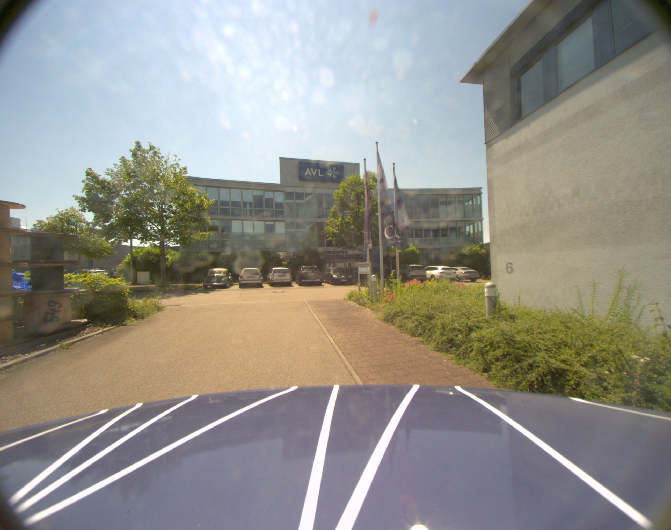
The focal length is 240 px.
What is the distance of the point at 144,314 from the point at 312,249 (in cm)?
1834

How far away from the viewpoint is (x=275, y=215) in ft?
91.2

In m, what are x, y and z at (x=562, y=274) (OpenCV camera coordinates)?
(6.39, 0.20, 6.67)

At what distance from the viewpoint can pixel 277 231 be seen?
91.5 ft

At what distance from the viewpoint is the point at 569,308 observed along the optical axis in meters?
6.54

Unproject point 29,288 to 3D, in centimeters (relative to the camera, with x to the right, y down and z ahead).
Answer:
(-820, 55, 629)

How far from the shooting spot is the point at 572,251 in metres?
6.41

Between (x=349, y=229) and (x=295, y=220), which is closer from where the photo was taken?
(x=349, y=229)

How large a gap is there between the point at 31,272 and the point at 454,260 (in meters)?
31.7

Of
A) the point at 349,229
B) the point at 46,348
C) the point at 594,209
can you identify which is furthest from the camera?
the point at 349,229

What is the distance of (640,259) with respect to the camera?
16.8 feet

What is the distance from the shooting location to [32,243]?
17.4 feet

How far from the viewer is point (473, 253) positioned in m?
27.5

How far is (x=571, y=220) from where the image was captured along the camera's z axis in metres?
6.38

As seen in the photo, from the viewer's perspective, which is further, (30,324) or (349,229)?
(349,229)

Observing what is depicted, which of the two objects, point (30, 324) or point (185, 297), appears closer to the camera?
point (30, 324)

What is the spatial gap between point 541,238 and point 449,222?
26.7 metres

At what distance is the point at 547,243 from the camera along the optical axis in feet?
23.0

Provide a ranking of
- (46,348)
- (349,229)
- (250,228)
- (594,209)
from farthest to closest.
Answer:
(250,228), (349,229), (594,209), (46,348)

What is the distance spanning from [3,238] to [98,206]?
43.3ft

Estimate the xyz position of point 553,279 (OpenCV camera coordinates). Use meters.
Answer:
(6.35, 0.35, 6.89)

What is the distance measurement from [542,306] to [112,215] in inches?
873

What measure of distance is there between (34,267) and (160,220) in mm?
12540
